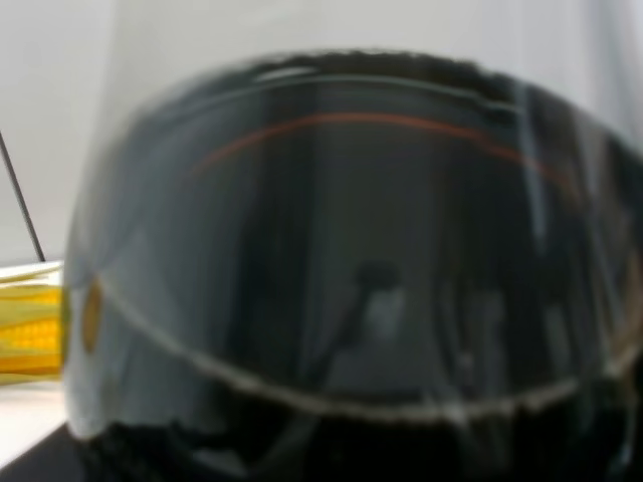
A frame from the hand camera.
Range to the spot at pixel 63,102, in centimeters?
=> That's 30.4 centimeters.
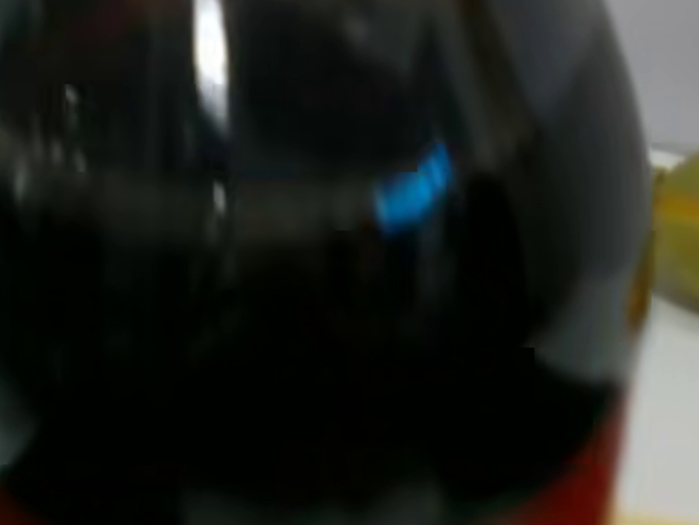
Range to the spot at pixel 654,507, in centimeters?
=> That's 27.6 centimeters.
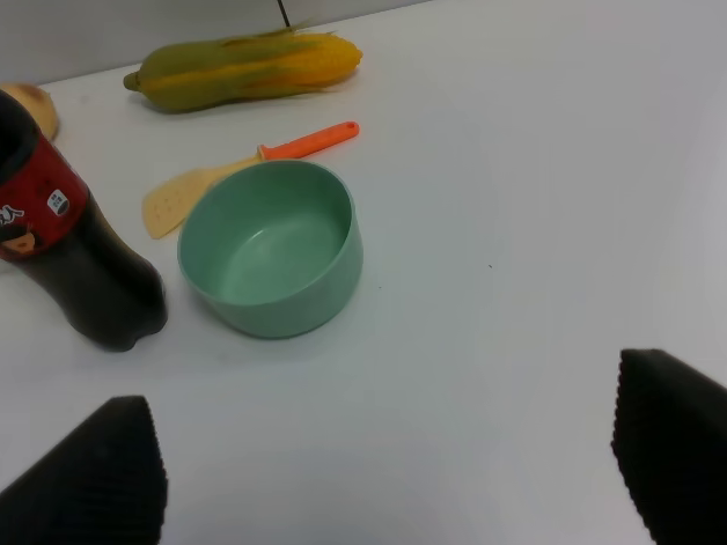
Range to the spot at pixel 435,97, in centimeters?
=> That's 55.2 centimeters.
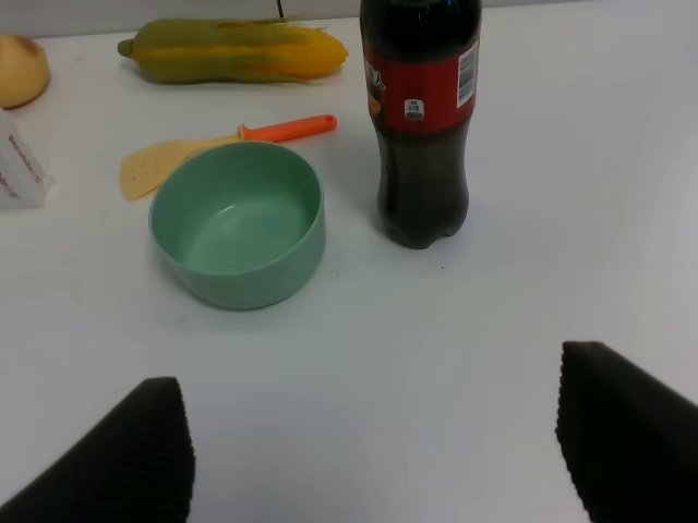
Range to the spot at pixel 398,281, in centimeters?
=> That's 44.4 centimeters.
